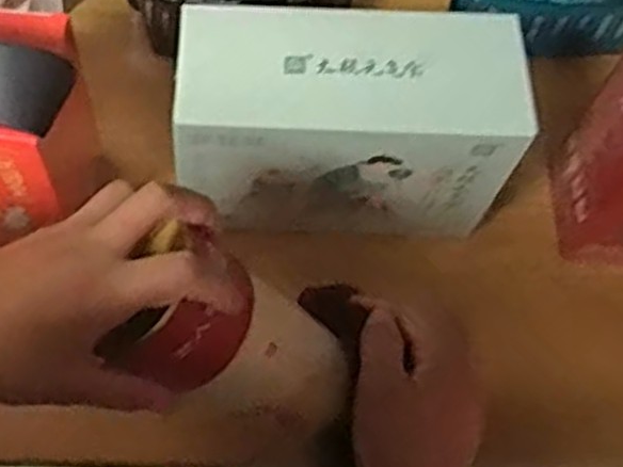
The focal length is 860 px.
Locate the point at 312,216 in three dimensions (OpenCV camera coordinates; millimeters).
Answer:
(-2, -13, 594)

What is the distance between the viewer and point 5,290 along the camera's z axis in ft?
1.17

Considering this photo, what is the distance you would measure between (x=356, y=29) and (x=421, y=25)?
0.04 m

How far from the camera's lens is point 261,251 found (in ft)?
2.04

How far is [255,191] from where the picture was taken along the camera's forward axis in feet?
1.83

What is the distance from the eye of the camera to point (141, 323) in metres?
0.37

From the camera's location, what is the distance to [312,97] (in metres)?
0.49

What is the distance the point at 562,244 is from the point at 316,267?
6.66 inches

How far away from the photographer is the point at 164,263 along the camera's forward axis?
14.34 inches

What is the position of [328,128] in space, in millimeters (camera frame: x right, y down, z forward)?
(8, -61, 490)

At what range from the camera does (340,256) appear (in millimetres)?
632

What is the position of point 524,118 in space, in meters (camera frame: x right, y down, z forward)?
(0.118, -0.066, 0.499)

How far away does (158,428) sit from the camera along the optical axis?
0.55m

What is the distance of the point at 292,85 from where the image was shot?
0.50 metres
